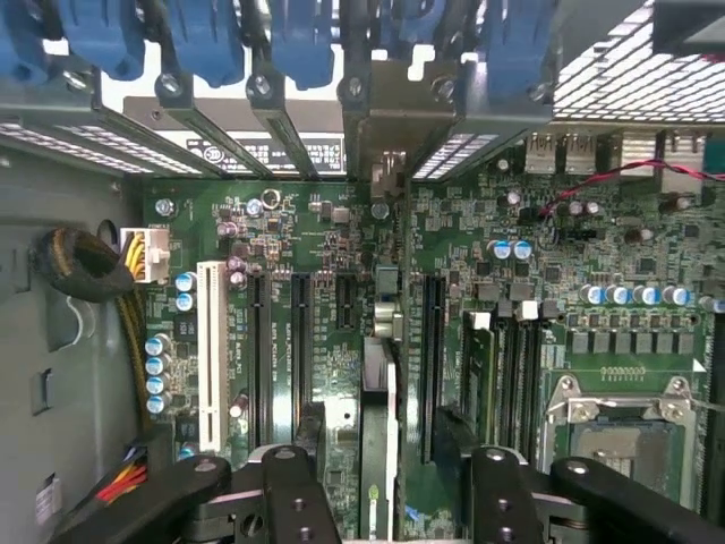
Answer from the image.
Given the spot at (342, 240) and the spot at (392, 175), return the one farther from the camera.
The spot at (342, 240)
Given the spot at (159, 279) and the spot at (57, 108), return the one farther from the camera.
The spot at (159, 279)
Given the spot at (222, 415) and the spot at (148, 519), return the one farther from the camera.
The spot at (222, 415)
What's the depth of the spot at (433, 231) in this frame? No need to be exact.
About 8 in
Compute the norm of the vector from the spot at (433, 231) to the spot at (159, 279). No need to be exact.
About 5 in
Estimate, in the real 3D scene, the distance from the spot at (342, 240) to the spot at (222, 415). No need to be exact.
About 4 in
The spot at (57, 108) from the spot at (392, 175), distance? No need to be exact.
About 4 in
